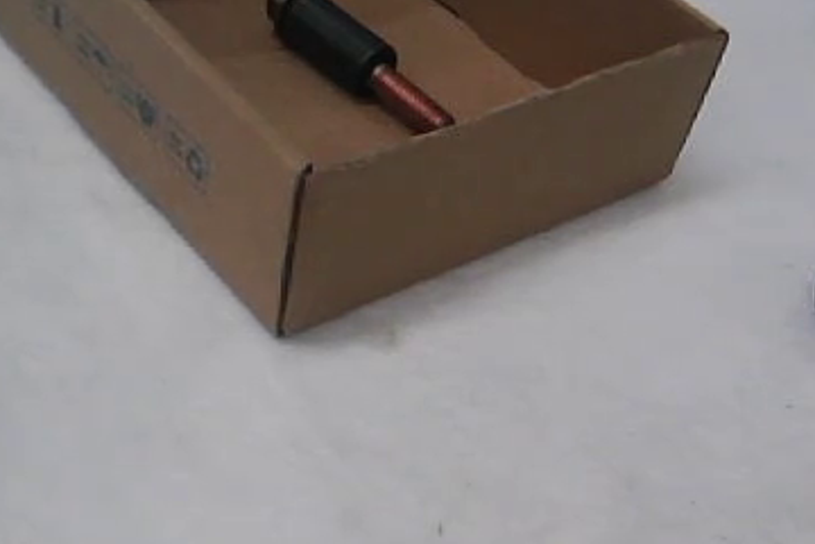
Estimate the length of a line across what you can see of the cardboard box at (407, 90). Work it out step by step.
Actual size ~ 18.0 cm
Endpoints: (53, 90), (705, 90)
Size in the image = 705 - 53 = 652 px
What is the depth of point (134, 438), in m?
0.232
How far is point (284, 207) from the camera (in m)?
0.237
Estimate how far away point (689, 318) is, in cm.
30.3
